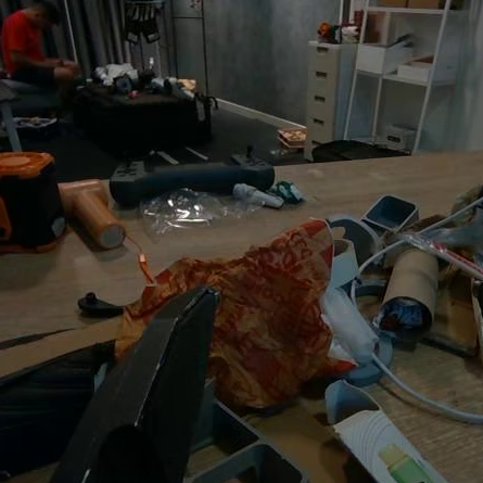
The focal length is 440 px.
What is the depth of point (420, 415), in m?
0.279
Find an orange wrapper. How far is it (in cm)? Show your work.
Location: (263, 313)
Opposite edges: (213, 260), (257, 408)
Size in the image = sqrt((257 - 213)^2 + (408 - 260)^2) = 154 px
Real size: about 10.5 cm
Depth = focal length * real size / size in the image = 440 * 10.5 / 154 = 30.0 cm
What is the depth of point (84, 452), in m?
0.059
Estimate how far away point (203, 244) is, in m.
0.466
